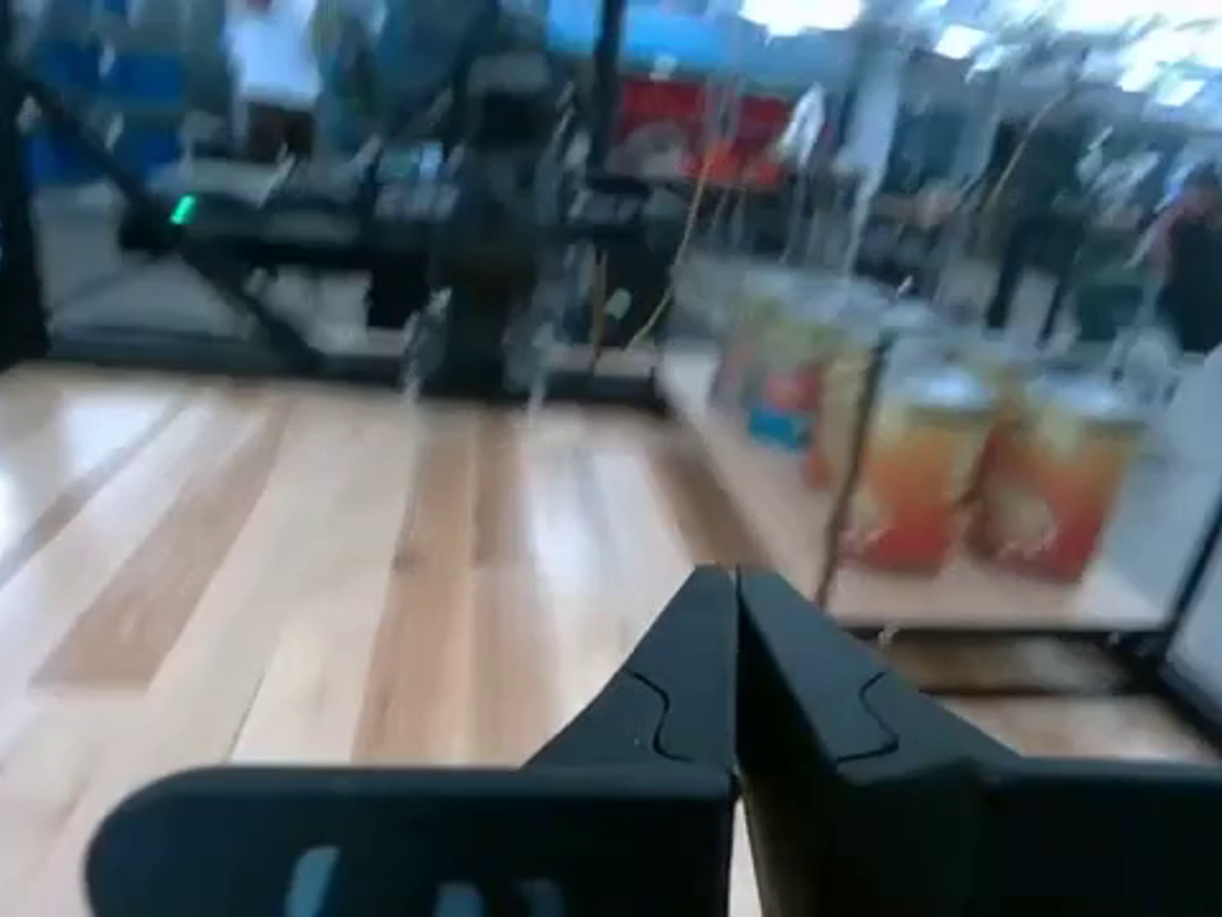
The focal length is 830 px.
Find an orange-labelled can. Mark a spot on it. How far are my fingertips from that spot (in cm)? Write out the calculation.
Where the fingertips would meet: pixel (722, 608), depth ≈ 10.9 cm
Orange-labelled can: pixel (1060, 457), depth ≈ 42.1 cm
Ahead = object depth - fingertip depth = 42.1 - 10.9 = 31.2 cm
Right of the fingertips ≈ 20.3 cm
Down from the fingertips ≈ -2.3 cm
Total distance = √(ahead² + right² + down²) = √(31.2² + 20.3² + (-2.3)²) = 37.3 cm
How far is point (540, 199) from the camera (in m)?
0.52
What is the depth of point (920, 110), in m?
2.83
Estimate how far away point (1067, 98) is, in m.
2.98
